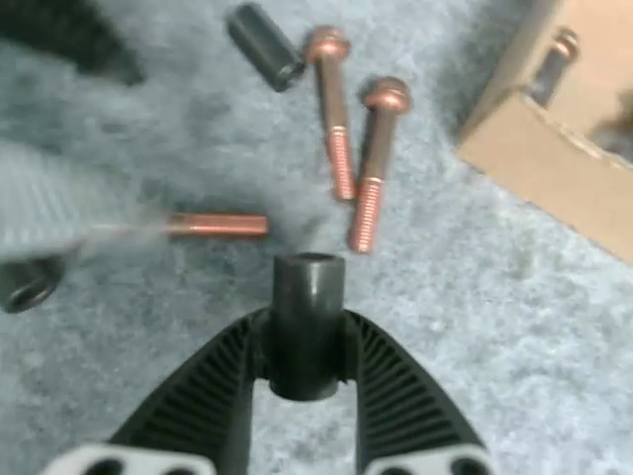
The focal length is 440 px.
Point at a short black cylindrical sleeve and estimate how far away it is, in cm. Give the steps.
Position in the image: (308, 298)
Edges: (269, 327), (343, 327)
Span in pixels = 343 - 269 = 74 px
True span ≈ 1.9 cm
Distance from the camera = focal length · true span / span in pixels = 440 · 1.9 / 74 = 11.3 cm
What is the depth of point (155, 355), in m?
0.151
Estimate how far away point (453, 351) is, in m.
0.169
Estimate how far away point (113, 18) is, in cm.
18.2
